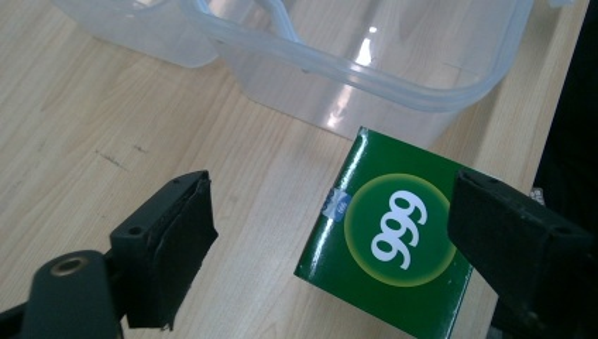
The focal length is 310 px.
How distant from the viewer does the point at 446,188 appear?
0.150 metres

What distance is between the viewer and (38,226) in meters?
0.252

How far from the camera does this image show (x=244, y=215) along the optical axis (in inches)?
9.29

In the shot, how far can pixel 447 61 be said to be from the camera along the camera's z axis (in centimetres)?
25.2

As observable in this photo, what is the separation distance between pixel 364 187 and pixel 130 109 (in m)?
0.228

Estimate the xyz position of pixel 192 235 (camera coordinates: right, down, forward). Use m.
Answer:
(-0.029, 0.017, 0.082)

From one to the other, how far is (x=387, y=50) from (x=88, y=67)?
28.0cm

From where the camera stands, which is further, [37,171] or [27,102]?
[27,102]

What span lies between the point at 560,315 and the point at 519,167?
0.193 metres

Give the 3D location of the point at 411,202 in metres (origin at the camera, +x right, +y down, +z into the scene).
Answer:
(0.055, 0.016, 0.150)

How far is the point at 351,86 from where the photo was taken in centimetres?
15.6

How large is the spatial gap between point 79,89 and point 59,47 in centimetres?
6.1

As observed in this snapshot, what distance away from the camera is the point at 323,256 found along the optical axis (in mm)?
148

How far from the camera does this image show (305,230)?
0.746 ft

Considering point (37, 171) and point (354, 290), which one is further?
point (37, 171)

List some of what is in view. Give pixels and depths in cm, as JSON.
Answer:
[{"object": "bin", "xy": [395, 78], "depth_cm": 14.7}]

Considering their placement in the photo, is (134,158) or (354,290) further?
(134,158)

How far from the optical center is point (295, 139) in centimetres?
24.8
